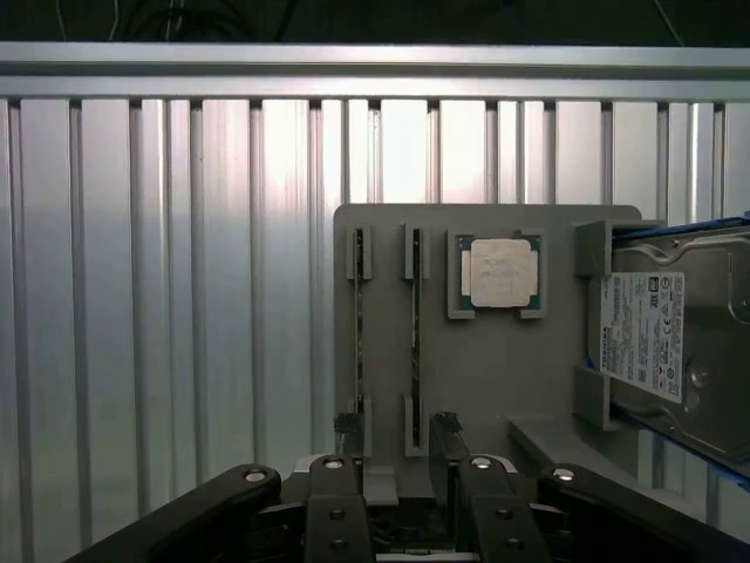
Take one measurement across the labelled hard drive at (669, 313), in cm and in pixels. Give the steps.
True size ~ 10.4 cm
Endpoints: (669, 229), (669, 438)
Apparent size = 438 - 229 = 209 px
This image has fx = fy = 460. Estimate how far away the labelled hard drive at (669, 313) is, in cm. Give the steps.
Distance = focal length * true size / apparent size = 460 * 10.4 / 209 = 22.9 cm
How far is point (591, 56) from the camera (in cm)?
31.2
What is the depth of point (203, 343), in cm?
31.0
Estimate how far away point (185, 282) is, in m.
0.309
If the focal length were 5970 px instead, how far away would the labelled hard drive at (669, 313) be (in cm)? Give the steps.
Distance = focal length * true size / apparent size = 5970 * 10.4 / 209 = 297.1 cm
